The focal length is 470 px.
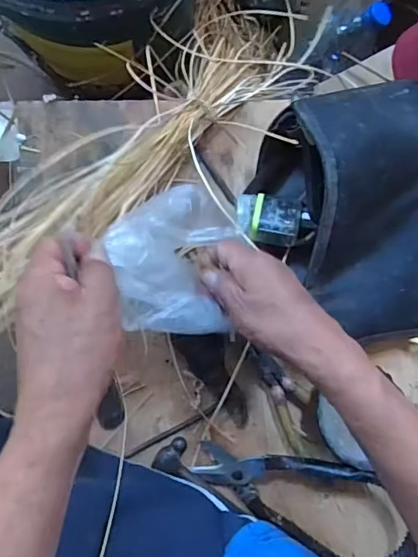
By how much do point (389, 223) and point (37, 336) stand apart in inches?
11.96

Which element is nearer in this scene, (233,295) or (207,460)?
(233,295)

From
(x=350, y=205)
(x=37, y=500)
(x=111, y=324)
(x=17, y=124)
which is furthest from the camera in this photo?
(x=17, y=124)

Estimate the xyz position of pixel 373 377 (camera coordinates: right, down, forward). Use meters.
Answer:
(0.107, 0.064, 0.307)

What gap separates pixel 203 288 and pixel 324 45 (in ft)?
1.477

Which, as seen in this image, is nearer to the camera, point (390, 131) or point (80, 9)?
point (390, 131)

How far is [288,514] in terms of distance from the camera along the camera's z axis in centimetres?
48.1

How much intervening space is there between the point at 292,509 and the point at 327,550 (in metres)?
0.046

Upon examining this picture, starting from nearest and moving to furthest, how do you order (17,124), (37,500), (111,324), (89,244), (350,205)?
(37,500), (111,324), (89,244), (350,205), (17,124)

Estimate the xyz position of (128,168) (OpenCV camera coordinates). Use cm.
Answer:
(-6.4, -8.7, 36.8)

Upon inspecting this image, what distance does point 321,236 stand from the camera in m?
0.392

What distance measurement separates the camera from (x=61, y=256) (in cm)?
31.2

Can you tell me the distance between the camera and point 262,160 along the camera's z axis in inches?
17.49

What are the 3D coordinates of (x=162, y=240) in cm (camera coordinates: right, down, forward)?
(-3.7, -3.1, 38.0)

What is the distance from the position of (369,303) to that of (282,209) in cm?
11.7

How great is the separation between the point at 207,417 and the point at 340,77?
1.581 ft

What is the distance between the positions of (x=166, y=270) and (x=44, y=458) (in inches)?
6.52

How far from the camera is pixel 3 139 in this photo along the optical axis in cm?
44.9

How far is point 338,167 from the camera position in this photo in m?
0.367

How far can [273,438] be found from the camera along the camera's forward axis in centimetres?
47.6

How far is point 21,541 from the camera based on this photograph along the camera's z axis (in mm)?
244

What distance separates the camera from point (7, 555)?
23.8 centimetres

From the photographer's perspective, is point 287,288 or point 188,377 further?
point 188,377
